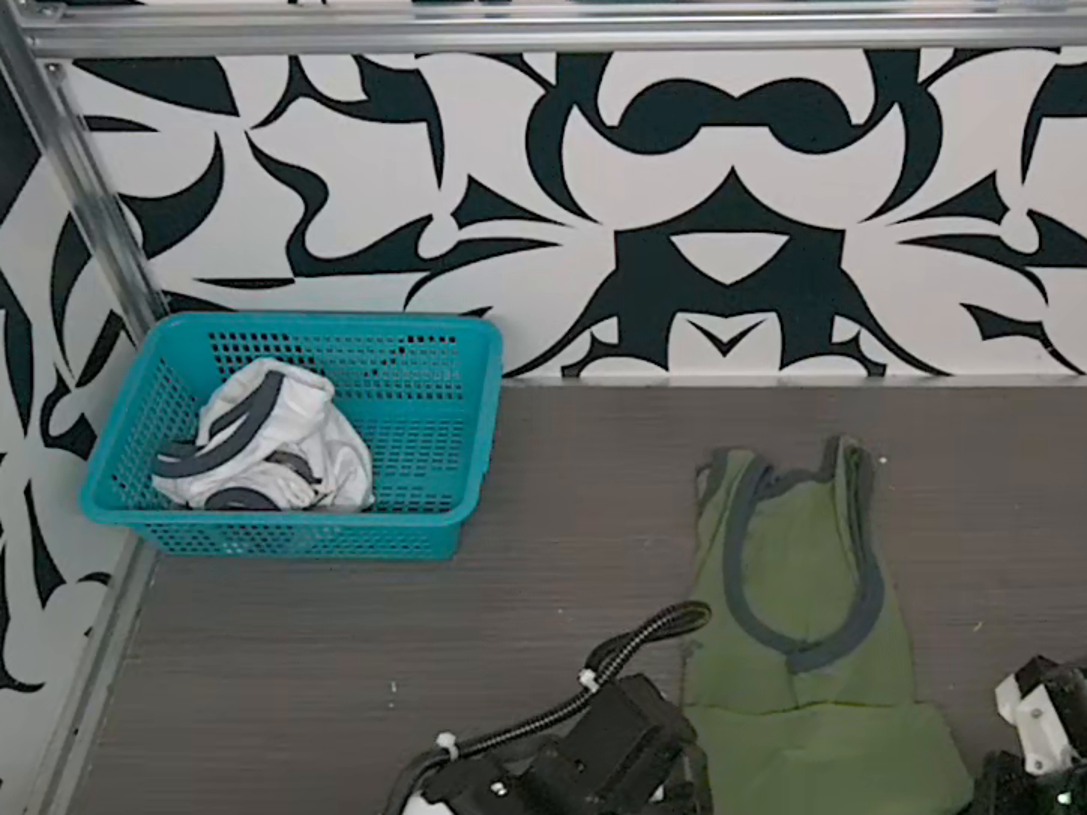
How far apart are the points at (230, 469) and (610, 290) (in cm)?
42.0
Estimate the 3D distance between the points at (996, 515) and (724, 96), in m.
0.48
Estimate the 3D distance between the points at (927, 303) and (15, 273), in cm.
86.9
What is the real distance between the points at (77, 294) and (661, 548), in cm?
60.3
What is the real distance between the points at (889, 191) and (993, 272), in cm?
15.5
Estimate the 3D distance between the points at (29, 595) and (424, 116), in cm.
55.7
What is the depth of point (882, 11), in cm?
93.6
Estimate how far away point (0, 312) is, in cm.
96.4
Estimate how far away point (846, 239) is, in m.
1.15
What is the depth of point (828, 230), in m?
1.15
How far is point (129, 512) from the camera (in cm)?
105.2
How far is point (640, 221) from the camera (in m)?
1.11
